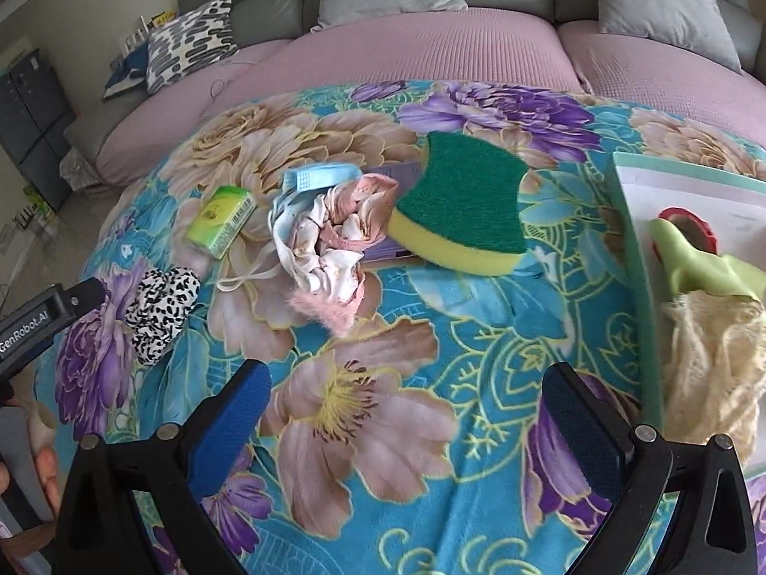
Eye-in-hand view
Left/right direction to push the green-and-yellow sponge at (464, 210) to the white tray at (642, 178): right.
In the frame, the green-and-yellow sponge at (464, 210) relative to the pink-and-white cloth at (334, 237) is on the right.
